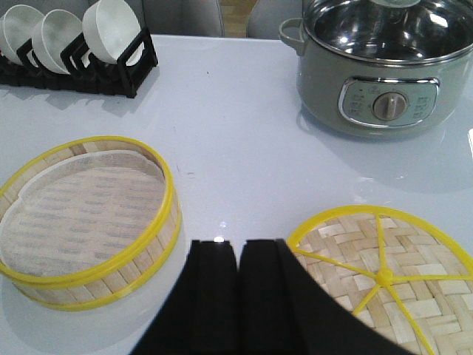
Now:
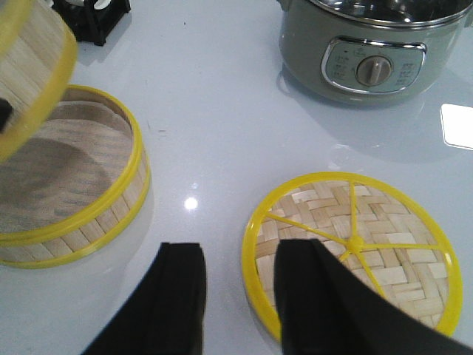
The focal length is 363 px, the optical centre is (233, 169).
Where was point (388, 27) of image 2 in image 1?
[400, 65]
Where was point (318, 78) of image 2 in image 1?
[336, 115]
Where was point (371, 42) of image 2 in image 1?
[385, 80]
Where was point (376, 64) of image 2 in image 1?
[391, 100]
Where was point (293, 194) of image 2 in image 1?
[320, 229]
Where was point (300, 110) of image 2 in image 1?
[321, 146]
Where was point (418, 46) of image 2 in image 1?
[431, 80]
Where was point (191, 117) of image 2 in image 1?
[217, 159]
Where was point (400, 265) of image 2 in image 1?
[433, 297]
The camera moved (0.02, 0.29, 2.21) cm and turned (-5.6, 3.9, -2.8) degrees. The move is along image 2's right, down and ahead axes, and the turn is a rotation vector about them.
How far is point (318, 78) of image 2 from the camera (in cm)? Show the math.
In image 1: (336, 115)
Lens distortion: small
With the camera's turn undone = (336, 115) rotated by (5.6, -3.9, 2.8) degrees = (315, 84)
Shift in y = 84 - 78 = 6 px, too small to triangulate
Depth by eye ~ 49.9 cm
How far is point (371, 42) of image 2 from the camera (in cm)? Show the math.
In image 1: (385, 80)
Lens distortion: small
With the camera's turn undone = (385, 80) rotated by (5.6, -3.9, 2.8) degrees = (365, 51)
Shift in y = 51 - 42 = 9 px, too small to triangulate
Depth by eye ~ 43.3 cm
